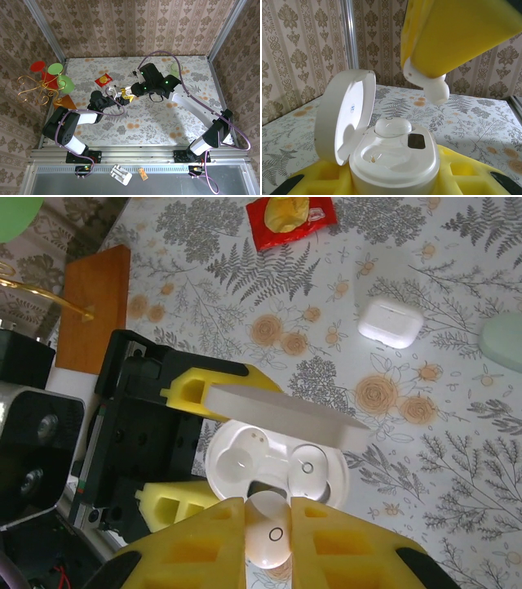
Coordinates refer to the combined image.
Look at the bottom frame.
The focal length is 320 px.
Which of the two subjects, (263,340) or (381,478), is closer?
(381,478)

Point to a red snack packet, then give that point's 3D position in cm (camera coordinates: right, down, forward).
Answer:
(291, 218), at (3.4, -21.3, 38.6)

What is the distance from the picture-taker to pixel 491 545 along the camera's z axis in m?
0.26

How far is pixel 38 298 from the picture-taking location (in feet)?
1.85

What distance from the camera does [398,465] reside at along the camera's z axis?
30.2cm

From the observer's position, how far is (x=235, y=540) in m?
0.07

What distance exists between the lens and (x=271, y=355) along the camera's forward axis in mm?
374

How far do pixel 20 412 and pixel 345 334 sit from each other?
31.1 centimetres

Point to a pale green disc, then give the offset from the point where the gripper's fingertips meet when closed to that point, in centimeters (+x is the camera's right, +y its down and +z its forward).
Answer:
(504,340), offset (20.6, -8.1, 17.7)

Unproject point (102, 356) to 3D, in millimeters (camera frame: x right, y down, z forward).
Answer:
(-231, -52, 454)

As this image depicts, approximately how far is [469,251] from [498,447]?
0.20 metres

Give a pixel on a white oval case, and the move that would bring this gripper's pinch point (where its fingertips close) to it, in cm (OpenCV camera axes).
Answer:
[390, 322], offset (12.3, -10.5, 21.8)

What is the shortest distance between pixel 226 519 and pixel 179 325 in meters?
0.39

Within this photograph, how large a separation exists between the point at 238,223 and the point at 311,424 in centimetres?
42.2

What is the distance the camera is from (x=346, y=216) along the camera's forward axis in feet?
1.24

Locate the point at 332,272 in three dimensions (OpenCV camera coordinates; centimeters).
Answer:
(8.0, -13.9, 36.9)

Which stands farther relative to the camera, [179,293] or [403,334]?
[179,293]

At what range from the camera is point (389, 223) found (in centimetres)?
35.6

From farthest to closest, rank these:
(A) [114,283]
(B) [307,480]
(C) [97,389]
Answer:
(A) [114,283], (C) [97,389], (B) [307,480]

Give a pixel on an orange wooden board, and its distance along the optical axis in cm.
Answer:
[96,303], 48.2 cm

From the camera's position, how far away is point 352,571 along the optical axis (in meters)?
0.06
